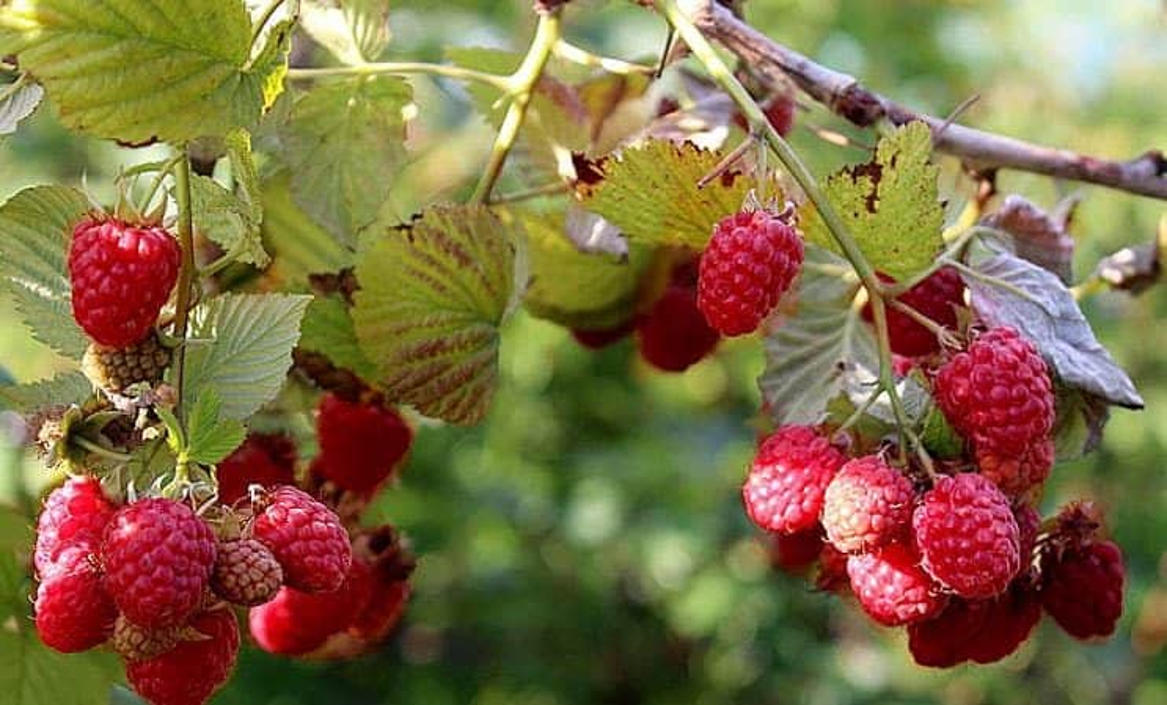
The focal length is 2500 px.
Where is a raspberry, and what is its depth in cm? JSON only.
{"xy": [120, 278], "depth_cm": 40.7}
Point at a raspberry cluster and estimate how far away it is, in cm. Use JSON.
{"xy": [947, 517], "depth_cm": 41.8}
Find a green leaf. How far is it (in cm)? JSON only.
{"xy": [437, 310], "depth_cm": 49.3}
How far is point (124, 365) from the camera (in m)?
0.416
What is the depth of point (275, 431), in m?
0.500
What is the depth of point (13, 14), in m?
0.403
